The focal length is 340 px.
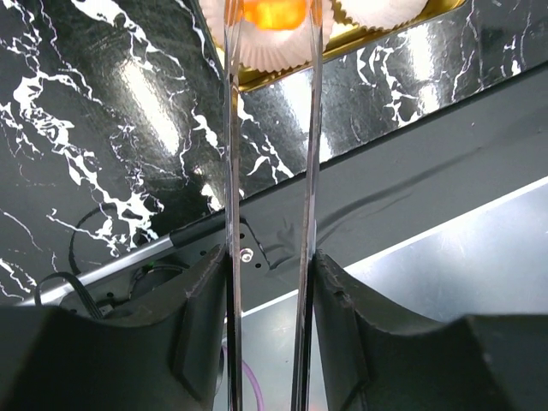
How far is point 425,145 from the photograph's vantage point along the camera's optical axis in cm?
31.8

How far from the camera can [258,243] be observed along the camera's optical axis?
33.5cm

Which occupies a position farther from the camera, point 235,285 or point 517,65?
point 517,65

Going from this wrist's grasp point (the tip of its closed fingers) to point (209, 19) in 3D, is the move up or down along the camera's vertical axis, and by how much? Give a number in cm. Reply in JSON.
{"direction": "up", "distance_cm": 14.4}

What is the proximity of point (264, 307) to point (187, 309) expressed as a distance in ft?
1.009

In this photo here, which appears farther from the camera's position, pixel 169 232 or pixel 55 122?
pixel 169 232

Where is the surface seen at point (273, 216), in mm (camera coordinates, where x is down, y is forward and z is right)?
(7, 324, -2)

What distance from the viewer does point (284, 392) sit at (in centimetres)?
45.8

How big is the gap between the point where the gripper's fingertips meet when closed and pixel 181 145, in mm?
167

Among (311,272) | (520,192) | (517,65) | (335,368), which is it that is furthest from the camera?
(520,192)

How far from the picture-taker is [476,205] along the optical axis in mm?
364

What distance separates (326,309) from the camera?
0.371ft

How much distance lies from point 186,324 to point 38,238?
285 millimetres

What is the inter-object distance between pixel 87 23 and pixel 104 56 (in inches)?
0.86

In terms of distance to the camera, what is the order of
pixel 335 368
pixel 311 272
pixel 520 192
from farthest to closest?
pixel 520 192 → pixel 311 272 → pixel 335 368

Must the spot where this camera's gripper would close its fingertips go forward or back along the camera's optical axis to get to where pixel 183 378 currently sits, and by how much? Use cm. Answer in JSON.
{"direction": "back", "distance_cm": 7.1}

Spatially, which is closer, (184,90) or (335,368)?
(335,368)

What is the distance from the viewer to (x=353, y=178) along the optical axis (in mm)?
321

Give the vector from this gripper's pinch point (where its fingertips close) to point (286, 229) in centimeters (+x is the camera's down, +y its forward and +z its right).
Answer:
(0.2, 18.5, 1.3)

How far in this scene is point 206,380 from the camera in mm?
105

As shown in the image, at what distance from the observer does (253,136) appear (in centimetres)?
28.6

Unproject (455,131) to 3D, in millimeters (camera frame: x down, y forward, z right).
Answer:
(-74, 317, 172)

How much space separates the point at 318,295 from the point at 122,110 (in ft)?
0.714

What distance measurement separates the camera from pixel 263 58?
23.7cm

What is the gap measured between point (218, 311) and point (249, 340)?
0.981ft

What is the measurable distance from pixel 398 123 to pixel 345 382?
269 millimetres

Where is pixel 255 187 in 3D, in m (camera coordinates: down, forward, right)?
(-0.019, 0.310, -0.018)
